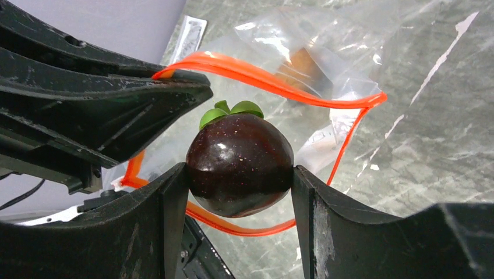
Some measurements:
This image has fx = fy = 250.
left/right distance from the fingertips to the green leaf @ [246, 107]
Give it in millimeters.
right 2
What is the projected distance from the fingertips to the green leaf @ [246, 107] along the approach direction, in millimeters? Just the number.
31
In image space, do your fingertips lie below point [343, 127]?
yes
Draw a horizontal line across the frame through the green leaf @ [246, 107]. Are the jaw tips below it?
yes
